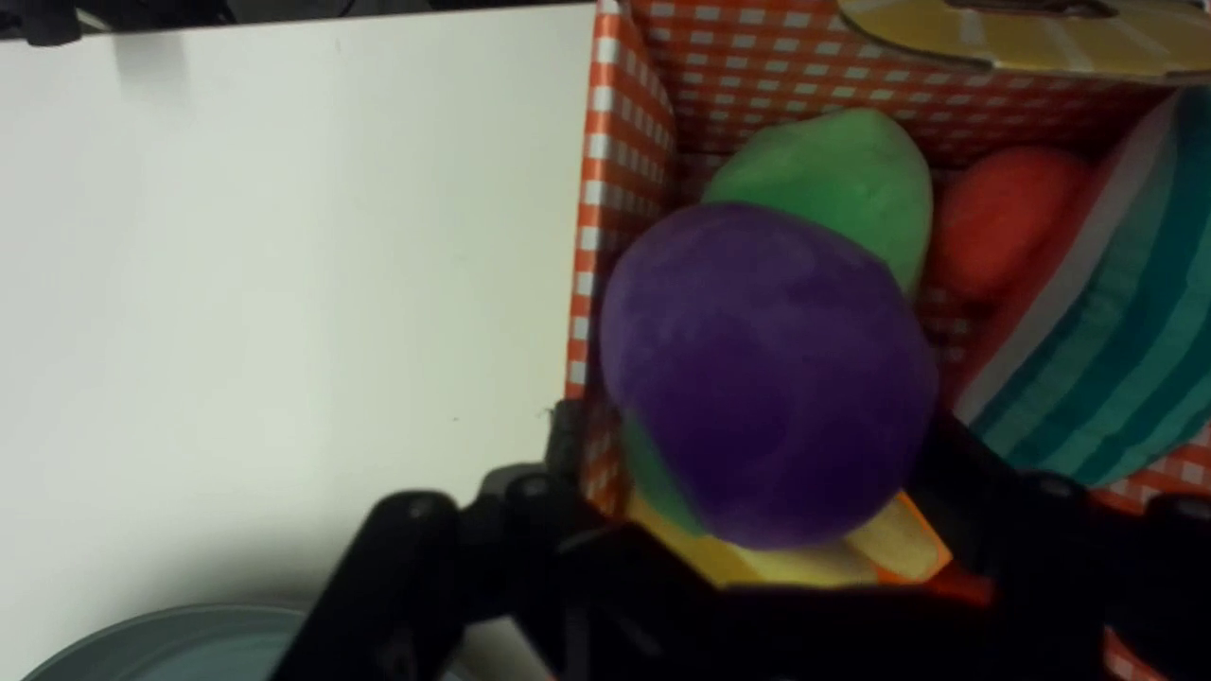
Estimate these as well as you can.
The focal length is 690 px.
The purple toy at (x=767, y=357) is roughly 0.06 m across.
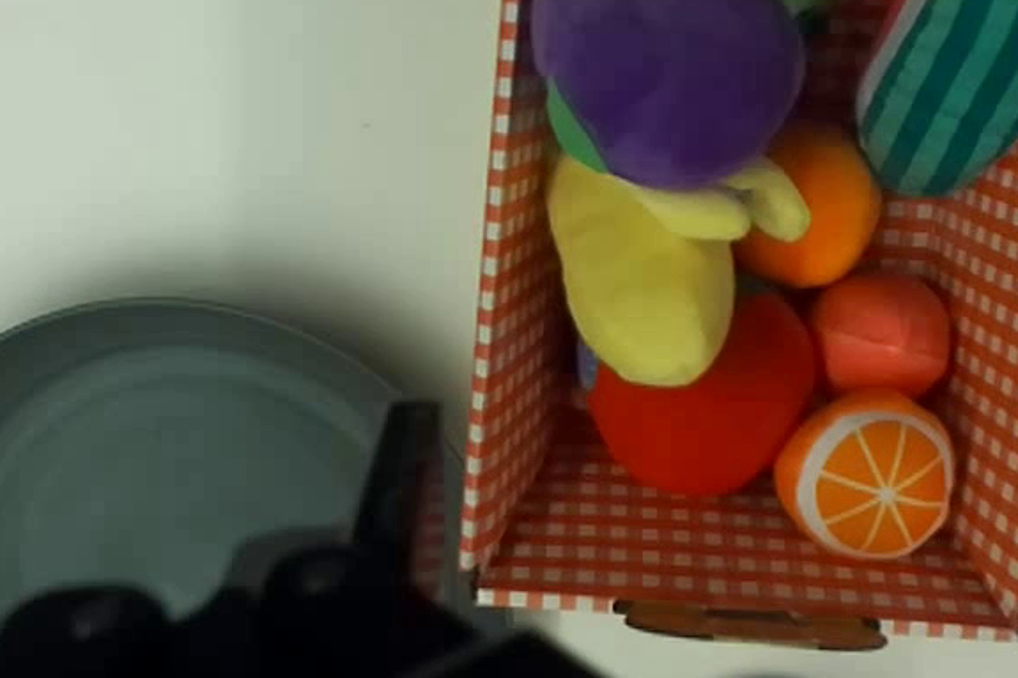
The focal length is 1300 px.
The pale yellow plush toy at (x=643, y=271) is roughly 0.06 m across.
